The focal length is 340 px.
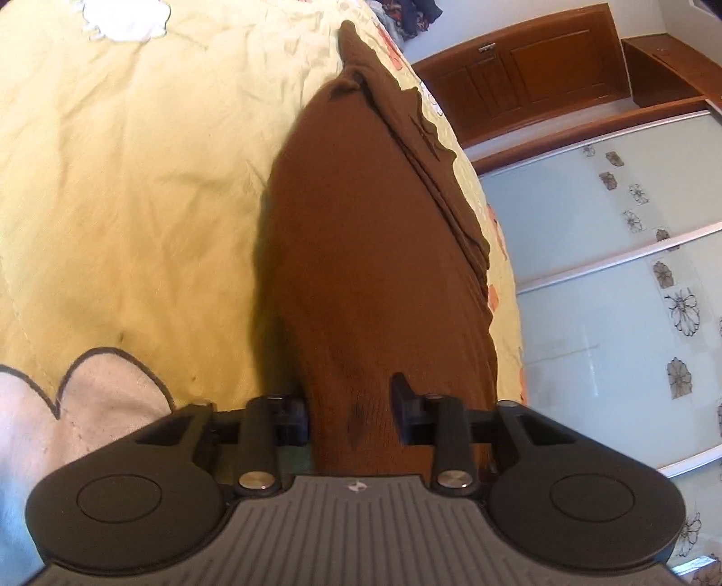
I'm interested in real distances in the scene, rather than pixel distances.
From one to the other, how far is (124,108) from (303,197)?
102 millimetres

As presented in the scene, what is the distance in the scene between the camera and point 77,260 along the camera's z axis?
75 millimetres

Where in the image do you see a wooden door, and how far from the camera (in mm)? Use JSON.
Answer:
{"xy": [533, 86], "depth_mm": 1986}

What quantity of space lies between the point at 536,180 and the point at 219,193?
5.364 feet

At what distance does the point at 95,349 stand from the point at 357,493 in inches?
3.14

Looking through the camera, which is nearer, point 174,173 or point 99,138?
point 99,138

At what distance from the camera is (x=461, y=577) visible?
1.34 inches

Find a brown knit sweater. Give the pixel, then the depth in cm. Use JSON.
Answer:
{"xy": [379, 253], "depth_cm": 23.1}

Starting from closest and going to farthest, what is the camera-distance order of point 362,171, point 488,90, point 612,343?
point 362,171
point 612,343
point 488,90

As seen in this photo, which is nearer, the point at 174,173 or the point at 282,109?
the point at 174,173

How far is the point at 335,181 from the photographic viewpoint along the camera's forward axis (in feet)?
0.667

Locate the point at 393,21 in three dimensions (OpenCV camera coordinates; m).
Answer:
(0.219, -1.634, 1.476)

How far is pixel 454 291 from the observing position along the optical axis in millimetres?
357

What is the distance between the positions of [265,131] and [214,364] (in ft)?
0.419

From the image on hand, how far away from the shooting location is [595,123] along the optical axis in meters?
1.234

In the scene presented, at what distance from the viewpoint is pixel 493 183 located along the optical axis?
153.9 centimetres

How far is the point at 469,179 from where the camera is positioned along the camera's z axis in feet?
2.457

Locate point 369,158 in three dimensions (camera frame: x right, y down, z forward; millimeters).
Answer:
(11, -115, 261)

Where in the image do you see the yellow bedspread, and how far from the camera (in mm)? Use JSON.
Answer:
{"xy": [127, 180], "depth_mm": 93}

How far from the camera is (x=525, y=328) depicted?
1.057m
